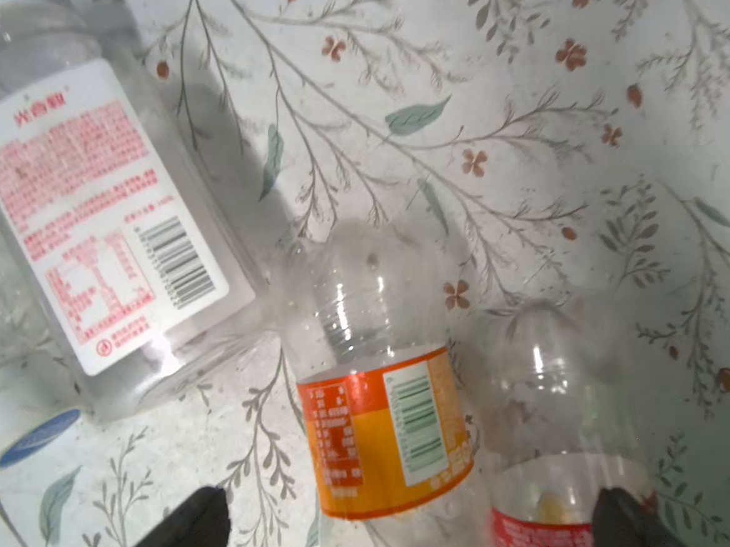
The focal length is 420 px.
Query: Once the photo is flipped top to bottom, which side of the frame holds the white-labelled bottle @ <94, 216>, left or right?
(A) right (B) left
Result: (B) left
Query: If every pixel's x is replaced by the image width minus x, which side of the white-labelled bottle @ <94, 216> does the orange-labelled bottle @ <386, 424> land on, right or left?
(A) right (B) left
Result: (B) left
